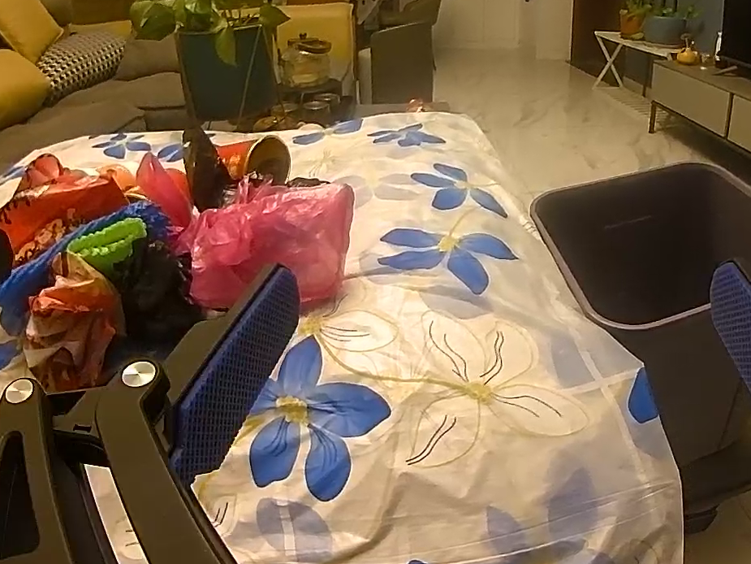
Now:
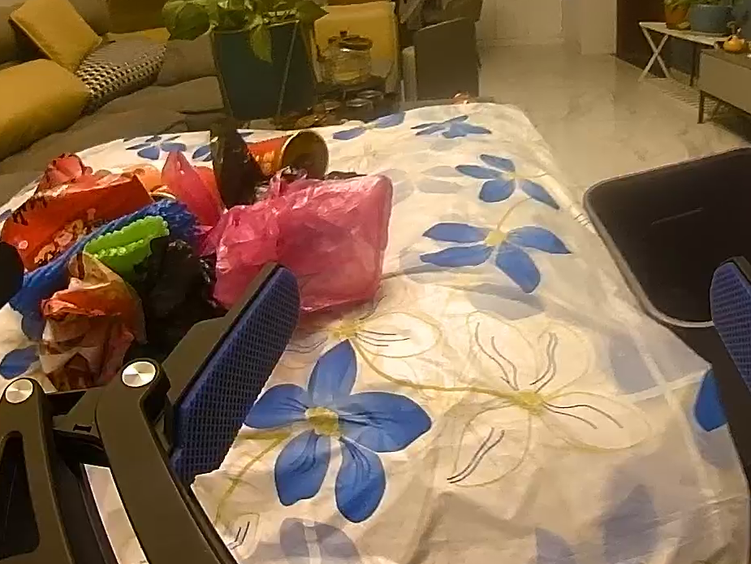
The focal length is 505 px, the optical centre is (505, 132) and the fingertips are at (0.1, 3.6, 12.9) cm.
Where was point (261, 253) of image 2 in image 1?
[236, 254]
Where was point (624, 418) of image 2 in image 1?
[564, 409]
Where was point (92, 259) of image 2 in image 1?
[76, 258]
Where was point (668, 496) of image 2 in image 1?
[606, 479]
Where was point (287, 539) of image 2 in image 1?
[263, 517]
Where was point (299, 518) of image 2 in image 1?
[274, 498]
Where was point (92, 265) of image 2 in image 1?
[77, 263]
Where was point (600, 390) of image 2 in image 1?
[542, 383]
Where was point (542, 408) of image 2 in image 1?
[490, 398]
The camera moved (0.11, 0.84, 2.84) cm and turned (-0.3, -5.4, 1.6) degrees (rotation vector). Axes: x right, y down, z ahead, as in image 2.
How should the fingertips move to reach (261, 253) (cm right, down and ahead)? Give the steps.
Match in image 1: (236, 254)
Lens distortion: too large to triangulate
Depth by eye ≈ 25.0 cm
Right of the camera ≈ -13.4 cm
Down from the camera ≈ 6.7 cm
Offset = (right, down, depth) − fingertips = (-13.4, 6.7, 25.0) − (0.1, 3.6, 12.9) = (-13.5, 3.1, 12.1) cm
Would closing now pinch that exact spot? no
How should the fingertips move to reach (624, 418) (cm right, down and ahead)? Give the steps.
Match in image 1: (564, 409)
Lens distortion: too large to triangulate
Depth by eye ≈ 22.1 cm
Right of the camera ≈ 6.1 cm
Down from the camera ≈ 14.5 cm
Offset = (right, down, depth) − fingertips = (6.1, 14.5, 22.1) − (0.1, 3.6, 12.9) = (6.0, 10.9, 9.2) cm
Would closing now pinch that exact spot? no
